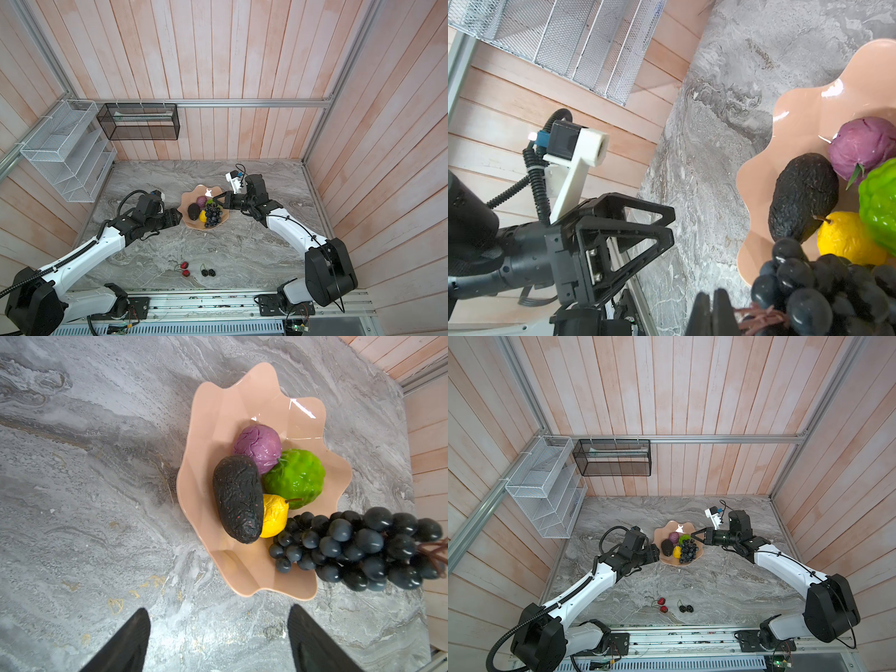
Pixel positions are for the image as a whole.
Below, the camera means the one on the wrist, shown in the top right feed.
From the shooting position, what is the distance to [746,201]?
0.964ft

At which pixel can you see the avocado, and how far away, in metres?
[802,198], 0.223 metres

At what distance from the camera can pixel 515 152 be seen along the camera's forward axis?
2.191 ft

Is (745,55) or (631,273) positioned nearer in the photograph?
(631,273)

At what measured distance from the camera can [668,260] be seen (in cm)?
51.0

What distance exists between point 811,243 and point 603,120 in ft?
1.94

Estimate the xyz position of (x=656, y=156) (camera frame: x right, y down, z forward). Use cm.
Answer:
(-3.7, -3.0, 69.2)

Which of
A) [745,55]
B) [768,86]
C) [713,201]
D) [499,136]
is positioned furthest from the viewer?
[499,136]

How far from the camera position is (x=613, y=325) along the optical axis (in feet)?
1.64

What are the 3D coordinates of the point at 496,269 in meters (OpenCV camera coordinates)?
(-0.152, 0.083, 0.256)

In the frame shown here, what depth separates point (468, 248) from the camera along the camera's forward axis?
23.5cm

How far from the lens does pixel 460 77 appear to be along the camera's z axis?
560 mm

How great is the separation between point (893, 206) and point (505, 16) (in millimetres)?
677

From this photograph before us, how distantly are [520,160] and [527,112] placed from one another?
0.11 m

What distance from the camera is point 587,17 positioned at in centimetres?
55.5

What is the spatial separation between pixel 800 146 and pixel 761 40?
0.25 m

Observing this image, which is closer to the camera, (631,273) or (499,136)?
(631,273)

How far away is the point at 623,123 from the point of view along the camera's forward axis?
73.4cm
